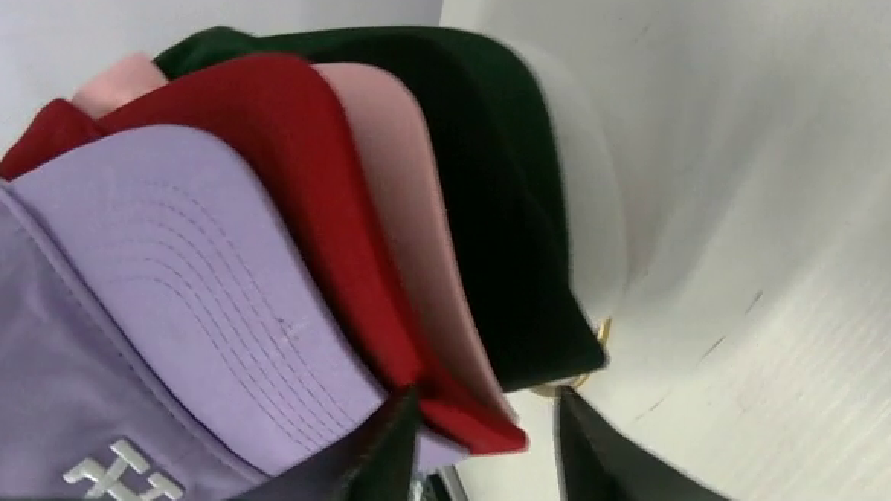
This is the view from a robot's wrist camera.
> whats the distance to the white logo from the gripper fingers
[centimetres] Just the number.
12.0
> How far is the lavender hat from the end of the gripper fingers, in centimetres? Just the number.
9.0
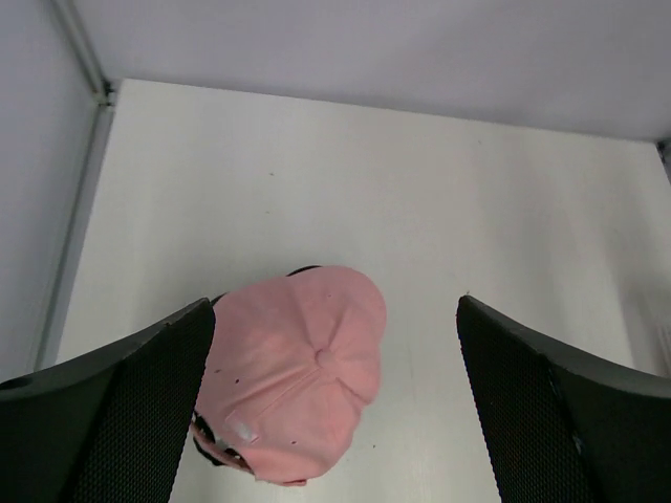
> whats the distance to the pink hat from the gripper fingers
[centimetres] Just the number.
18.4
